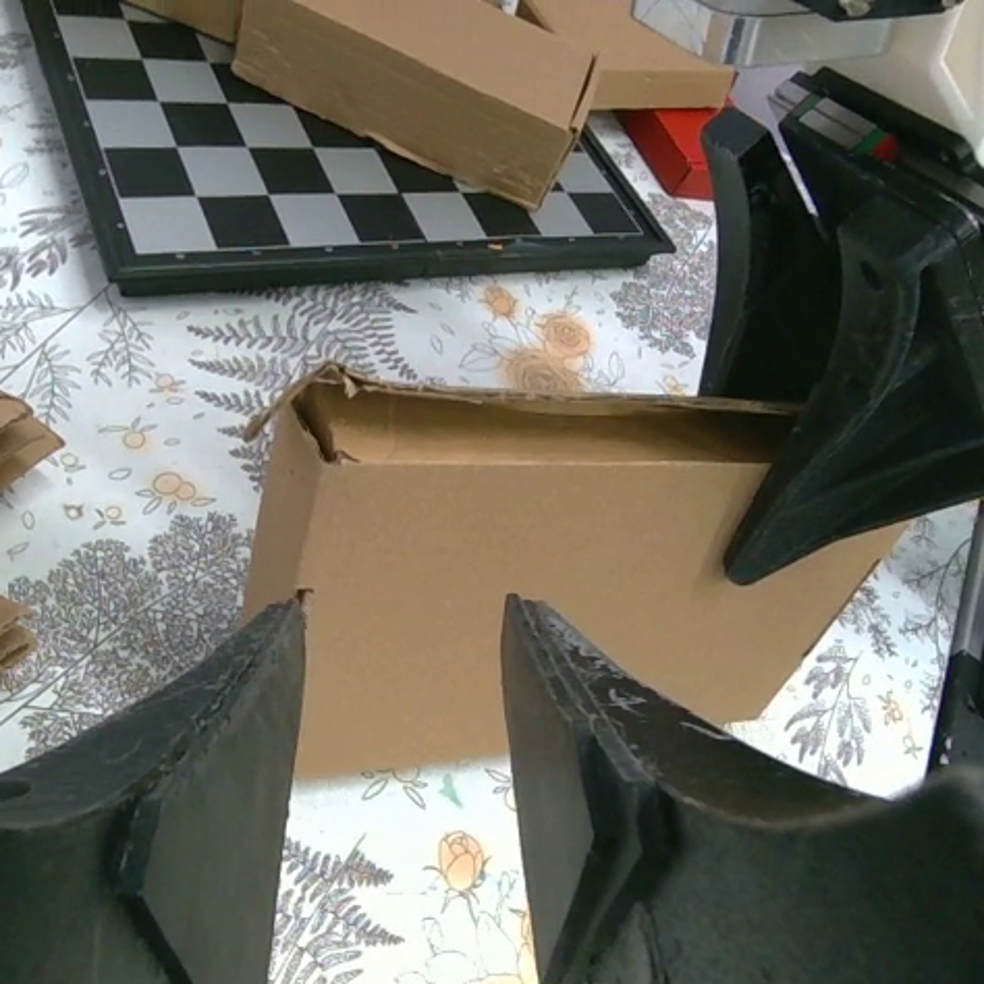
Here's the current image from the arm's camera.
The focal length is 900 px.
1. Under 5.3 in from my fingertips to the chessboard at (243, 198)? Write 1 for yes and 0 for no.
0
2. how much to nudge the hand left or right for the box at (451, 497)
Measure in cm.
Right: 1.1 cm
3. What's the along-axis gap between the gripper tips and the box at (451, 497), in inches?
~2.3 in
